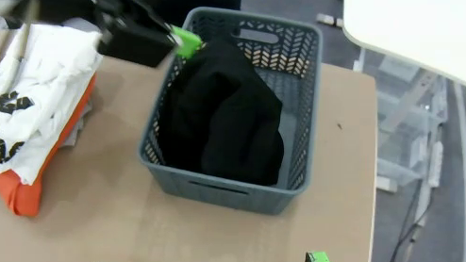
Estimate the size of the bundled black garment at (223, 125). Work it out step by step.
True span: about 17.2 cm
Edge pixels: (213, 174), (239, 49)
Apparent span = sqrt((239 - 213)^2 + (174 - 49)^2) = 128 px
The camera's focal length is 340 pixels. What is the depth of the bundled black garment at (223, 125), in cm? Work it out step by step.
Depth = focal length * true span / apparent span = 340 * 17.2 / 128 = 45.7 cm
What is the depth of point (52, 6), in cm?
19.5
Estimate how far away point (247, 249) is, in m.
0.51
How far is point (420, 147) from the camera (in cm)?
145.7
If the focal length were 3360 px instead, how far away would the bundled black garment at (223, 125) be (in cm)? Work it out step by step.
Depth = focal length * true span / apparent span = 3360 * 17.2 / 128 = 451.5 cm
